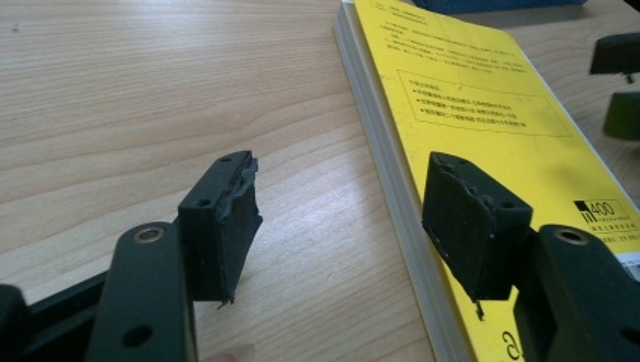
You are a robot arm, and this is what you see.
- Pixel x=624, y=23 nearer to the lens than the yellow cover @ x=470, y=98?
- No
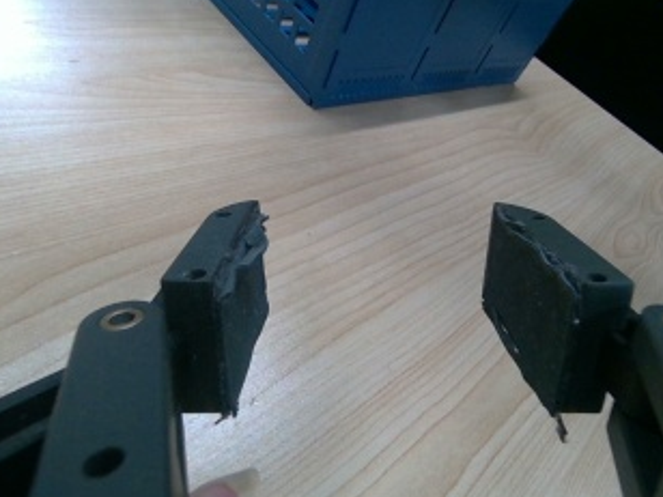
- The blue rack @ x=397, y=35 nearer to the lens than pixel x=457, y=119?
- Yes
